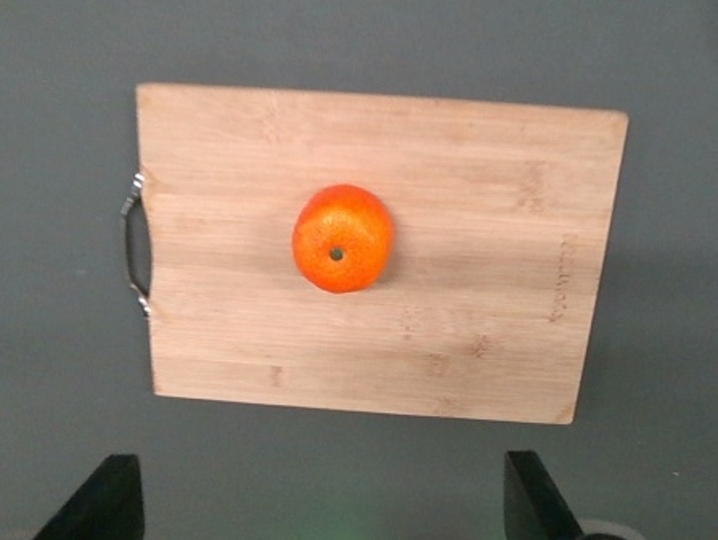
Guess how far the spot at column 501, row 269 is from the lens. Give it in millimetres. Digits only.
448
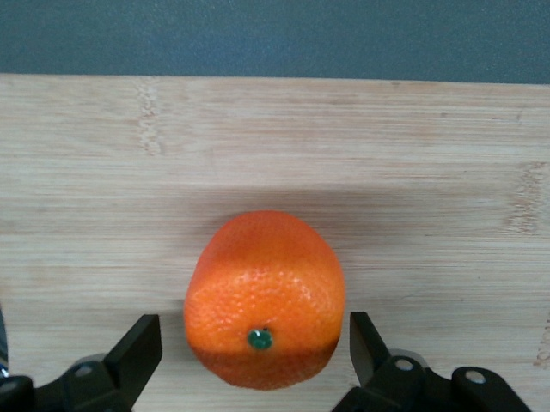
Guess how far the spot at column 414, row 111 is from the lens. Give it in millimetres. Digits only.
152
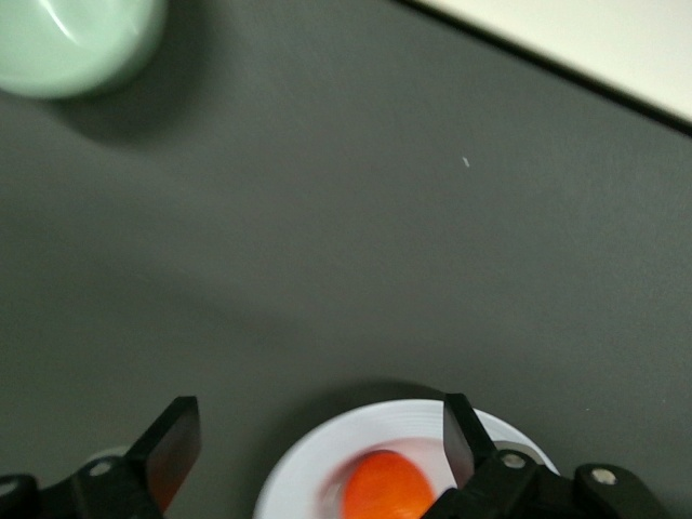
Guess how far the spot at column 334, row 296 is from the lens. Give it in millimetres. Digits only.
296
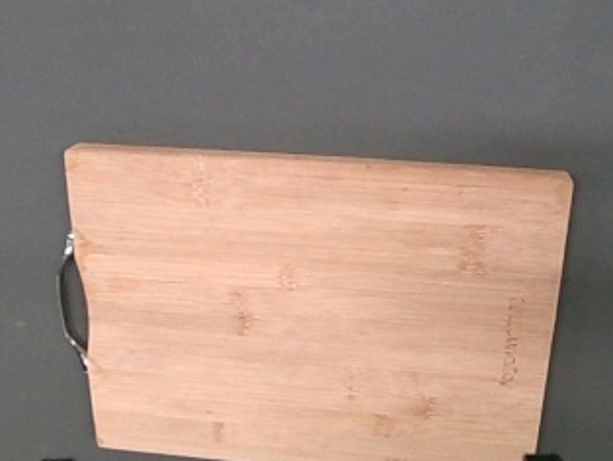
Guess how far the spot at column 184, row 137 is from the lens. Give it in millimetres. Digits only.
506
